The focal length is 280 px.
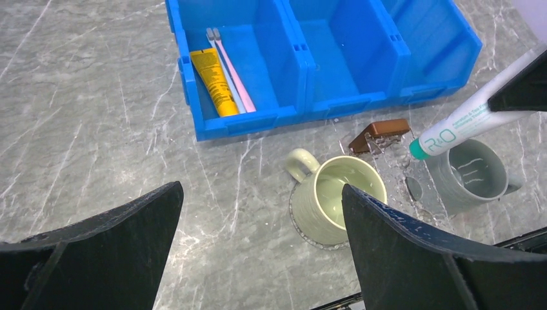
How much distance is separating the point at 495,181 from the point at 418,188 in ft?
0.32

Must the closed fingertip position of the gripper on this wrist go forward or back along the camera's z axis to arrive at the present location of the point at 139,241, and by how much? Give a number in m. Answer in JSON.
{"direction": "back", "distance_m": 0.048}

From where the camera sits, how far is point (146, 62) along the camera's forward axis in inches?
17.53

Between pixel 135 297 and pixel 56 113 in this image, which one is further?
pixel 56 113

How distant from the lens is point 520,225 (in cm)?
45.2

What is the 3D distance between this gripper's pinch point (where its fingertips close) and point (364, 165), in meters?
0.23

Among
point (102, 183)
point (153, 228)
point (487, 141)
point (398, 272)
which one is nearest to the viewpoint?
point (398, 272)

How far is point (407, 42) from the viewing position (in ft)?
1.83

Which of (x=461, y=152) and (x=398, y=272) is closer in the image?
(x=398, y=272)

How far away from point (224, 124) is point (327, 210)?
7.47 inches

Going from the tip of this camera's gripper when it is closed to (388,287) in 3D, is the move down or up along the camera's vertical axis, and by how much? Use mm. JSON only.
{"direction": "down", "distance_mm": 25}

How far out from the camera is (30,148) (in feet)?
1.20

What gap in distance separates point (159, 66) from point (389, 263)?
45.7cm

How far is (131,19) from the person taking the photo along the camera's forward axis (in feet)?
1.55

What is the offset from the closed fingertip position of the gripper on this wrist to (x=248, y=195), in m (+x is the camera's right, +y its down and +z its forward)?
(-0.029, 0.037, 0.244)

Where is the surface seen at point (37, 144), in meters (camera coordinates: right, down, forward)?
(-0.316, -0.017, 0.368)

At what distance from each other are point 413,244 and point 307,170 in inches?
12.87

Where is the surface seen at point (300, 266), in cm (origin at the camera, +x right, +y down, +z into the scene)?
(3.7, 14.6, 36.9)

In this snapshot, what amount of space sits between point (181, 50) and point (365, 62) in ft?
0.97

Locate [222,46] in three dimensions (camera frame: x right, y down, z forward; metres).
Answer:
(-0.086, -0.188, 0.471)

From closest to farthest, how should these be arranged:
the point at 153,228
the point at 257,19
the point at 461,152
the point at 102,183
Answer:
1. the point at 153,228
2. the point at 102,183
3. the point at 461,152
4. the point at 257,19

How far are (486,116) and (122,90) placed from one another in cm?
46.2

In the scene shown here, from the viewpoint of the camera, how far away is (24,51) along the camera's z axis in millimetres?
416

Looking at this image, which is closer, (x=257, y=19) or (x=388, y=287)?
(x=388, y=287)

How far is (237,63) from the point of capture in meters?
0.47

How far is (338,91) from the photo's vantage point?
0.49 meters

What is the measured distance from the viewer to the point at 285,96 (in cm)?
41.9
